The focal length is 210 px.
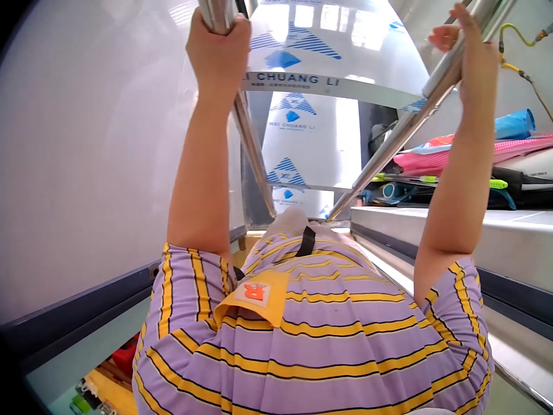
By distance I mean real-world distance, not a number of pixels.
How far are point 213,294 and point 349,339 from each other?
0.17 metres

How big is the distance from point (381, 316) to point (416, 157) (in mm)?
847

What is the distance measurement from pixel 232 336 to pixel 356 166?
61.5 cm

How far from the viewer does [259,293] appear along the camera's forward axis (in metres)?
0.24

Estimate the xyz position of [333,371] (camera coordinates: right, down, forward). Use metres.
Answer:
(0.050, 0.161, 0.157)

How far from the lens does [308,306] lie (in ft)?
0.78

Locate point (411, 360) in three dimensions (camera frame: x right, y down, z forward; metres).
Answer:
(0.134, 0.165, 0.148)

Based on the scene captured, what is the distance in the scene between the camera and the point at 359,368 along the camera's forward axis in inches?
6.13

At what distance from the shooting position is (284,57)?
0.25m

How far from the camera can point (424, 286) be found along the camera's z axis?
9.45 inches

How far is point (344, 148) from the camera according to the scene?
0.66m

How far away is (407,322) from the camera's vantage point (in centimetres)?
19.1

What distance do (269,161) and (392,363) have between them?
627mm

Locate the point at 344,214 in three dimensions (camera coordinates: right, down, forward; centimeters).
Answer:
(46.1, 4.9, 140.9)

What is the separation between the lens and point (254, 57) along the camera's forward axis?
0.25 meters

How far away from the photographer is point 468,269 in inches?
7.78
